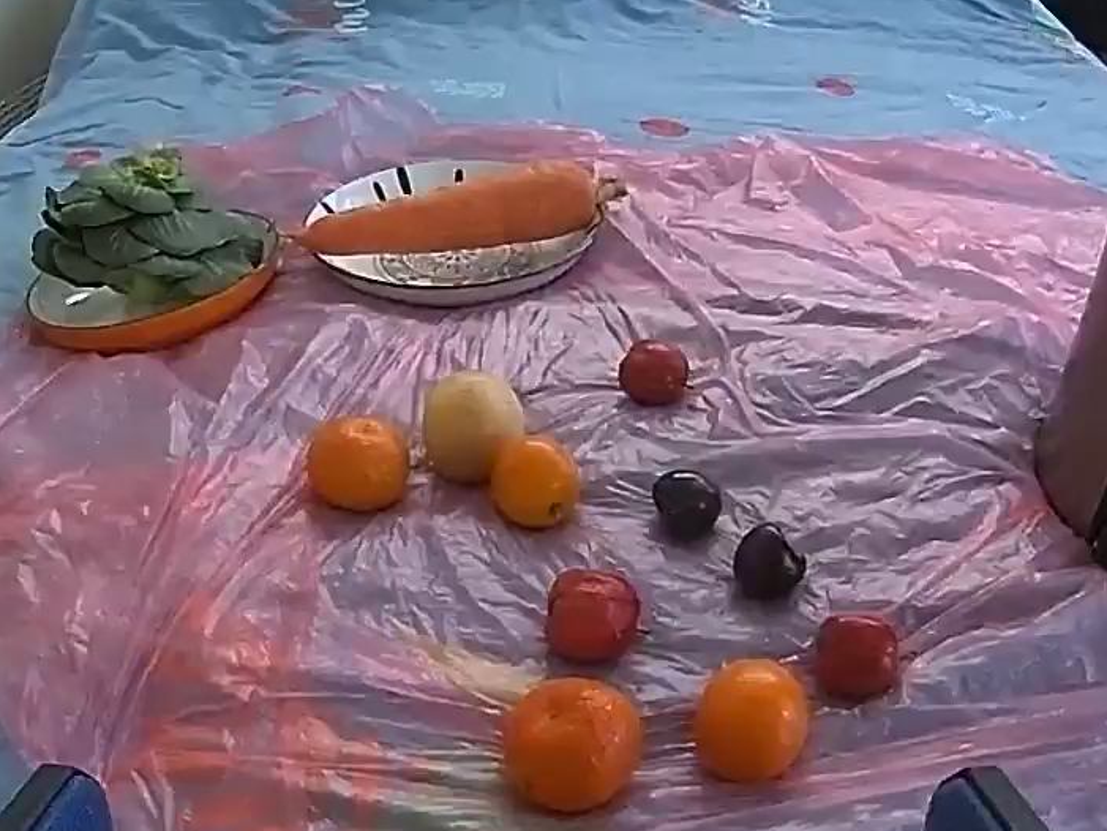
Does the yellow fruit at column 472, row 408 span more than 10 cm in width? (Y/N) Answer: N
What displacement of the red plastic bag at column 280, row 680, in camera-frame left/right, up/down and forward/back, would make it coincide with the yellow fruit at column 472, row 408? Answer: right by 6.9 cm, then up by 10.7 cm, then forward by 7.7 cm
